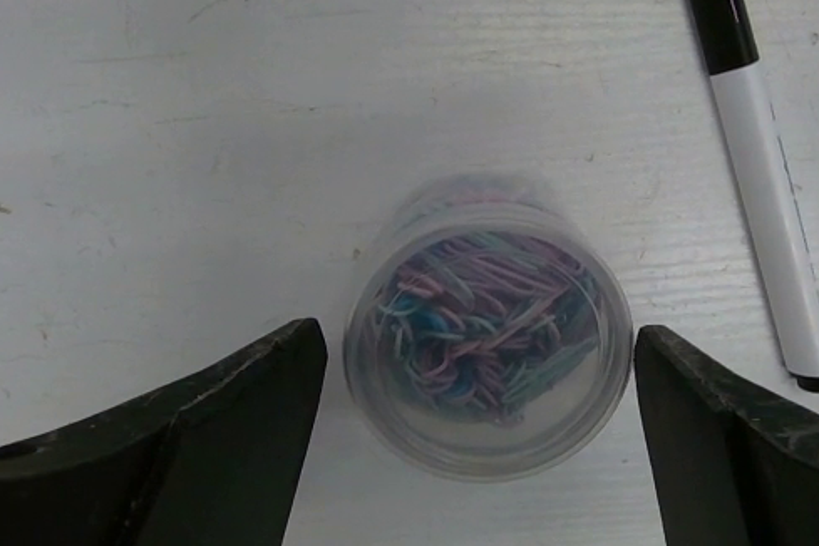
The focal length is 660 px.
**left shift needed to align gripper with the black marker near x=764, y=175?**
No.

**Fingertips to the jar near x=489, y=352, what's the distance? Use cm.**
0.5 centimetres.

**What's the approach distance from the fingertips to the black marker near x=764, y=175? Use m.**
0.047 metres.

